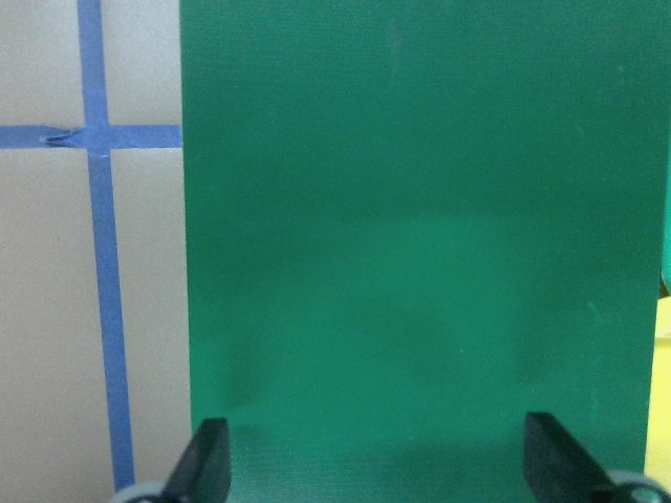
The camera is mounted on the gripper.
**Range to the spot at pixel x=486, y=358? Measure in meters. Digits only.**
0.155

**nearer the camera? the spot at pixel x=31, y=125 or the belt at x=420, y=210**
belt at x=420, y=210

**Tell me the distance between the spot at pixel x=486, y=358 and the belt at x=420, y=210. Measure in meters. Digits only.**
0.052

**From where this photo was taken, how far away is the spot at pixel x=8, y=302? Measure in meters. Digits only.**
0.223

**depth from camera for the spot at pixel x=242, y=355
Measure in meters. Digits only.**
0.153

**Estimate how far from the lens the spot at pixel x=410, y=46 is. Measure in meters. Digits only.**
0.145

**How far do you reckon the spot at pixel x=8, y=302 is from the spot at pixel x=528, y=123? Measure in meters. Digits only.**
0.231

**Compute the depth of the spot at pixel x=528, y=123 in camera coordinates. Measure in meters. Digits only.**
0.148

